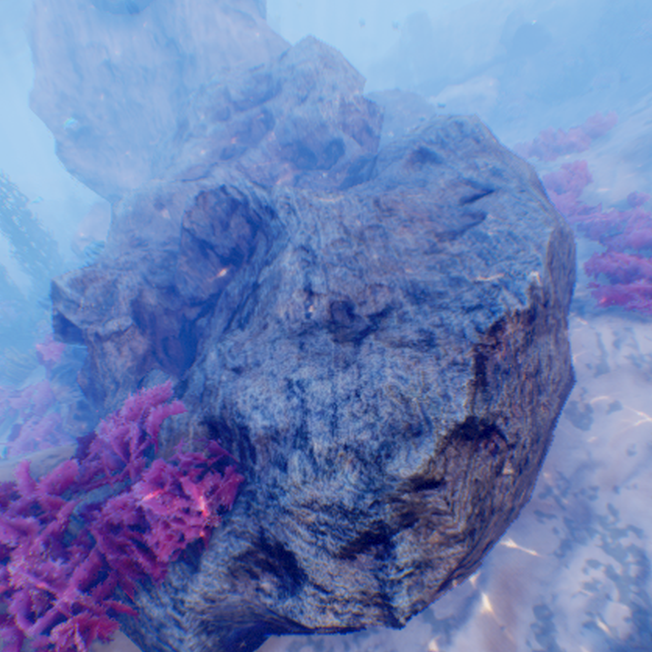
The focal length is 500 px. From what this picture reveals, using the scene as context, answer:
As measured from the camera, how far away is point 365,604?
3.87 metres

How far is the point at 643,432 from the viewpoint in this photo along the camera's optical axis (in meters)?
6.33

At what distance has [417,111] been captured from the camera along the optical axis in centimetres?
1803

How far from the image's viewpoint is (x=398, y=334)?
4823 millimetres

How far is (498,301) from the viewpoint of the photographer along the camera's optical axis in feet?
15.9

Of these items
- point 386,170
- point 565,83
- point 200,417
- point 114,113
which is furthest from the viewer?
point 565,83

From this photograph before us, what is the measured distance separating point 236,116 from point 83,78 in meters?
9.77

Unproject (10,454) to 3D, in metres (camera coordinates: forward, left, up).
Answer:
(11.66, 7.61, -3.15)

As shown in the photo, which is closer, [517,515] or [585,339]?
[517,515]

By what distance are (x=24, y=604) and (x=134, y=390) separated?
3308 mm

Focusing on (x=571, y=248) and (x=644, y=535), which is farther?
(x=571, y=248)

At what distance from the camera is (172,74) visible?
19226 millimetres

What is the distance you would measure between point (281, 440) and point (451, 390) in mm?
1562

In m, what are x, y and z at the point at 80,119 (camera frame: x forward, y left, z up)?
(19.73, 9.15, 7.50)

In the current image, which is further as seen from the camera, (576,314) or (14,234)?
(14,234)

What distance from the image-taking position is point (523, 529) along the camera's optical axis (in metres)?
5.75

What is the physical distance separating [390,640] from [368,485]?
2.10 meters

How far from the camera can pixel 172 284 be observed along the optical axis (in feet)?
29.0

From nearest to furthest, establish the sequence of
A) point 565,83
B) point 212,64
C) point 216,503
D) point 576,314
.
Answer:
point 216,503 < point 576,314 < point 212,64 < point 565,83

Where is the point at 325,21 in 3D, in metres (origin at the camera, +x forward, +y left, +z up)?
(69.31, 0.11, 38.00)

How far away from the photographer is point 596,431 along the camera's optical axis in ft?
21.5

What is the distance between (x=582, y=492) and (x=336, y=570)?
12.5 feet

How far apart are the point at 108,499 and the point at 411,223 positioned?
187 inches
